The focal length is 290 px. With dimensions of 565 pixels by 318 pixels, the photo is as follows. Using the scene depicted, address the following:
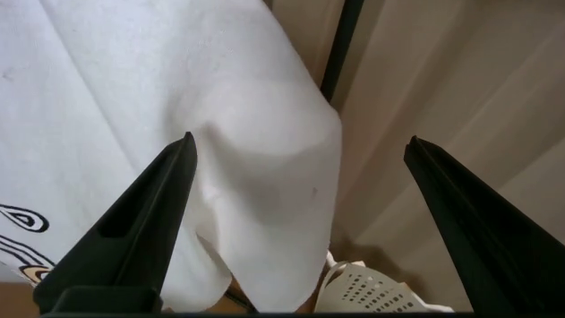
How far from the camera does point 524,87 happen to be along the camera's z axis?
488 millimetres

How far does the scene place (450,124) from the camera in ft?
1.986

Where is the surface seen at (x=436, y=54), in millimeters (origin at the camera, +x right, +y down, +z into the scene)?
(281, -191, 526)

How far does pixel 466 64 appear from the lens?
512 mm

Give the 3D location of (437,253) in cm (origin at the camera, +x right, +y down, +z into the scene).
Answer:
(48.3, 29.6, 89.9)

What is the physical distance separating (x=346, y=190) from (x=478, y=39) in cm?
55.2

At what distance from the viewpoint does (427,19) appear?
0.495 metres

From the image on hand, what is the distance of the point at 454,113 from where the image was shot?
0.584m

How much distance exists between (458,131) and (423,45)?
0.203 m

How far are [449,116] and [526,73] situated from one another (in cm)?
14.5

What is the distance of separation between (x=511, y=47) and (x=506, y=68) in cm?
3.8

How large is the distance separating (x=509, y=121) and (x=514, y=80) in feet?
0.287

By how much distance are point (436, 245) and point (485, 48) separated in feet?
2.007

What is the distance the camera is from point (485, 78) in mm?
511

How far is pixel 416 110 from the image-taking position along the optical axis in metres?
0.622

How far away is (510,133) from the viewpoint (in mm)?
554

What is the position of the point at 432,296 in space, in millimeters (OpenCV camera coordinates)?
(557, 508, 1067)

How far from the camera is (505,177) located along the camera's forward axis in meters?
0.624
